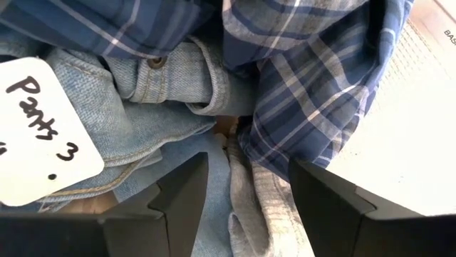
Can you confirm the white tag lies to the right of the end effector? Write 1 for yes and 0 for no.
0
Looking through the gripper camera, what's the vertical distance between the gripper's aim line and the white tag? Tell me briefly.
That's 2.6 cm up, gripper frame.
